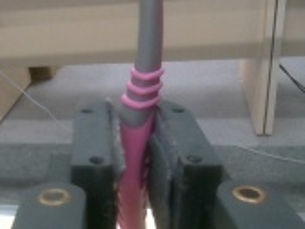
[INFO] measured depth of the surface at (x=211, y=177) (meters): 0.078
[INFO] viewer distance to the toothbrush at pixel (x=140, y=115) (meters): 0.094
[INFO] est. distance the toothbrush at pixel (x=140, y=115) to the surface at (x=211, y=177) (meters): 0.025
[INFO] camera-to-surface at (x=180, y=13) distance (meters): 1.410
